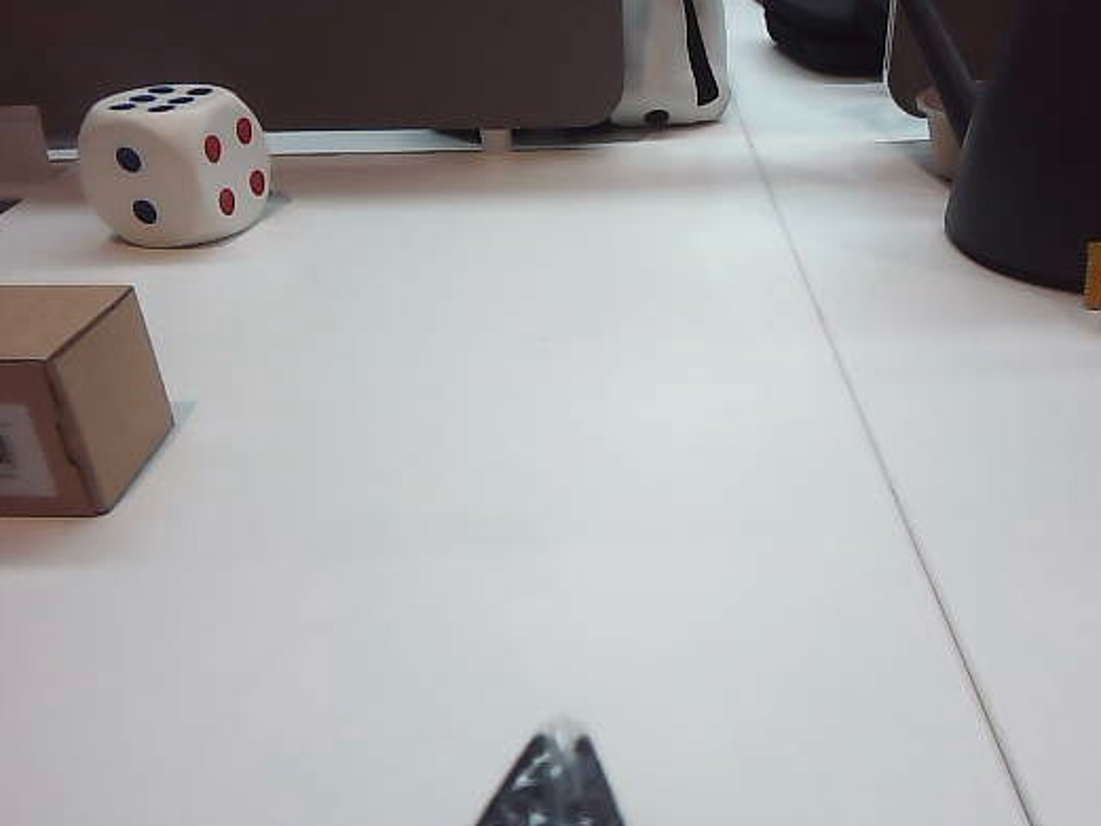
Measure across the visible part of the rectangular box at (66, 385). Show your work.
Real size: about 8.9 cm
Edge pixels: (66, 286), (66, 514)
Size in pixels = 514 - 286 = 228 px
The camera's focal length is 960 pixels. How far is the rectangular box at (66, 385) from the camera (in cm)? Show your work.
Distance = focal length * real size / size in pixels = 960 * 8.9 / 228 = 37.5 cm
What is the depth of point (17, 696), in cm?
28.9
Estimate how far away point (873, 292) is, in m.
0.53
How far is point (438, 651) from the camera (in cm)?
30.3
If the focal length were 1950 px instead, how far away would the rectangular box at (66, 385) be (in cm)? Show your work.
Distance = focal length * real size / size in pixels = 1950 * 8.9 / 228 = 76.1 cm
